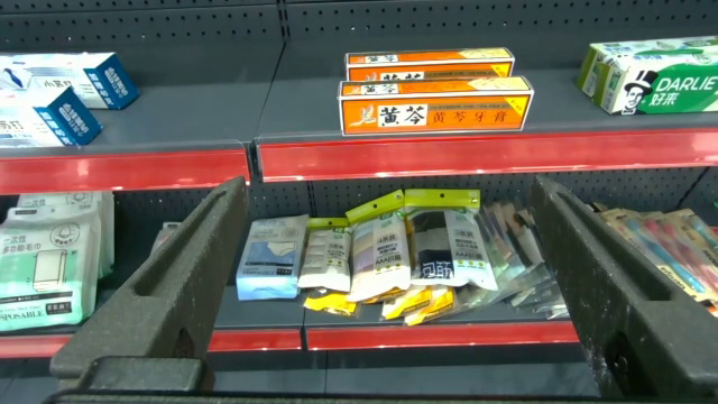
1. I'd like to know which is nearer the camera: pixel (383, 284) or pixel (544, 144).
Pixel (544, 144).
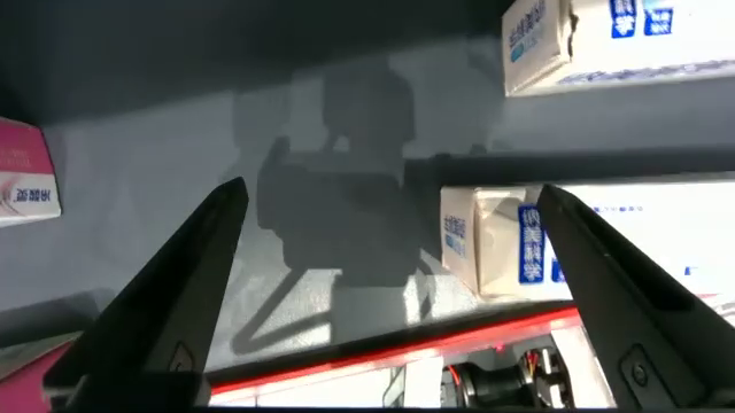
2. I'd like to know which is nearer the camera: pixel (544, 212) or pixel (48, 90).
Pixel (544, 212).
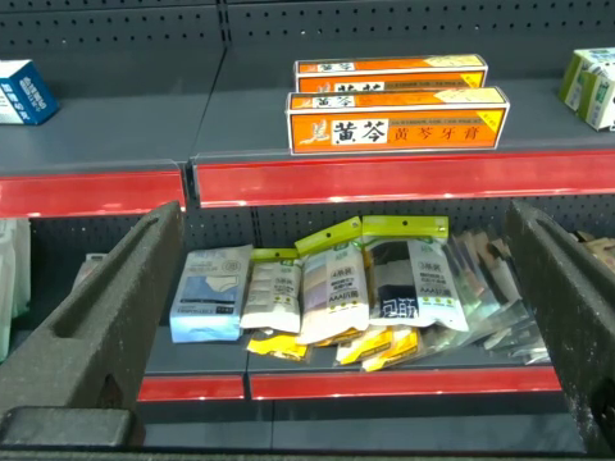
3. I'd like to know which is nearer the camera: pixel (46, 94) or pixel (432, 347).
Pixel (46, 94).
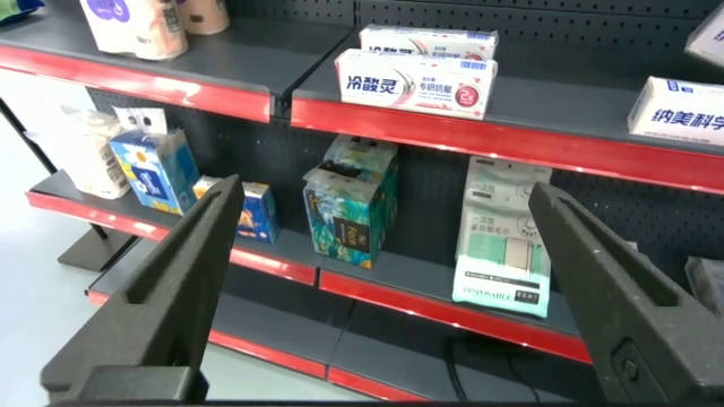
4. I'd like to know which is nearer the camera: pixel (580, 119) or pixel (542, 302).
Pixel (580, 119).
